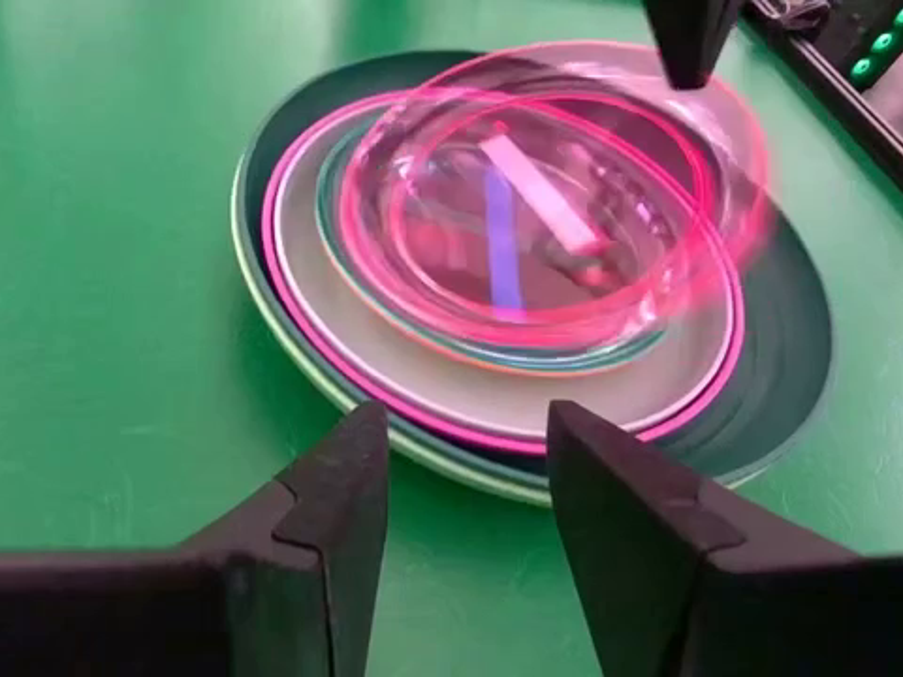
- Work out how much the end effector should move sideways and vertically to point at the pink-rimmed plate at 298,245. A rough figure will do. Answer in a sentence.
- The alignment correction needed for the pink-rimmed plate at 298,245 in the end effector's frame is 5 centimeters left and 1 centimeter up.
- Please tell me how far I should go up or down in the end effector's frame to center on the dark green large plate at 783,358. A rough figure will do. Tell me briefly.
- Go 3 centimeters down.
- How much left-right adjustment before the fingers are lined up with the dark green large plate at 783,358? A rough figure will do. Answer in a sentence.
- The side offset from the fingertips to the dark green large plate at 783,358 works out to 13 centimeters right.
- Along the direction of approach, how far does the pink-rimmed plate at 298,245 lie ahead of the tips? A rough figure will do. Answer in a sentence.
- The remaining forward travel before the fingers are even with the pink-rimmed plate at 298,245 is 13 centimeters.
